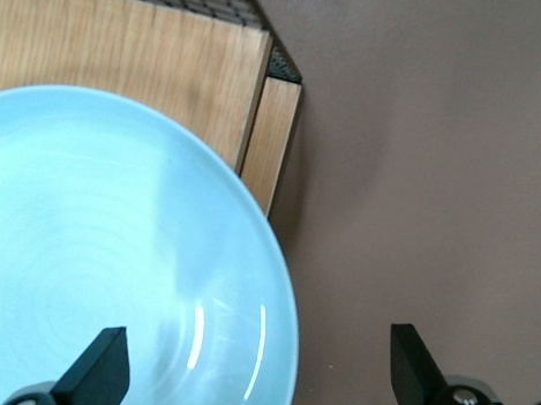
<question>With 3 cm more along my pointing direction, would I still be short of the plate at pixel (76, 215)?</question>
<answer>No</answer>
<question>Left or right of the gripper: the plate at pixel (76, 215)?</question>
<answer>Left</answer>
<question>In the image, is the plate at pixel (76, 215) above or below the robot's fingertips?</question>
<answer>Above</answer>
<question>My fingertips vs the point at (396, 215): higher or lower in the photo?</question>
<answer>Lower</answer>
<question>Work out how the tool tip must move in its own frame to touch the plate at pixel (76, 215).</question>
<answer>Left 7.3 cm, up 4.0 cm, forward 1.8 cm</answer>
